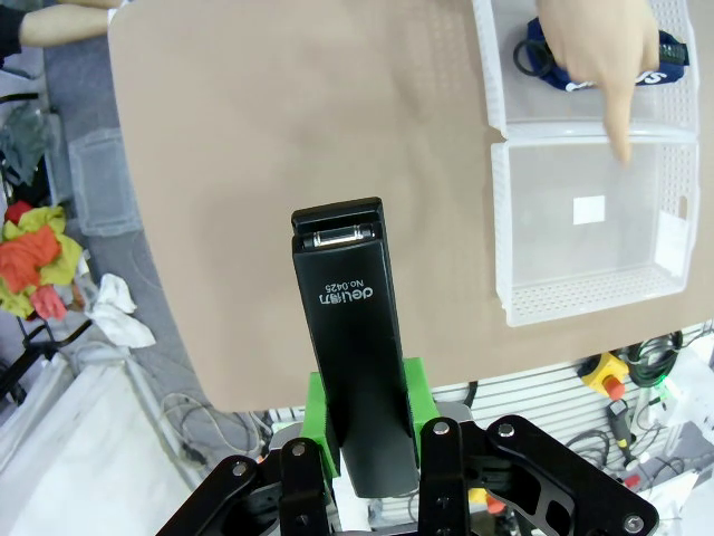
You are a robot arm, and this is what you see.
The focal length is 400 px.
<question>distance from camera to the black stapler located at (x=356, y=335)?</question>
<answer>12 centimetres</answer>
<question>What's the camera depth reading for the table located at (x=314, y=166)?</question>
<answer>45 centimetres</answer>
<question>What's the camera depth reading for the spot at (x=488, y=193)?</question>
<answer>46 centimetres</answer>
<question>Looking at this photo, is the spot at (x=166, y=238) or the spot at (x=104, y=83) farther from where the picture was taken?</question>
<answer>the spot at (x=104, y=83)</answer>
<question>Is the spot at (x=296, y=474) nearer to the camera than the spot at (x=105, y=102), or the other way round?</question>
<answer>the spot at (x=296, y=474)</answer>
<question>Find the depth of the spot at (x=134, y=257).</question>
<answer>142 centimetres</answer>
<question>Distance between the black stapler located at (x=356, y=335) and the spot at (x=104, y=83) please</question>
<answer>155 centimetres</answer>
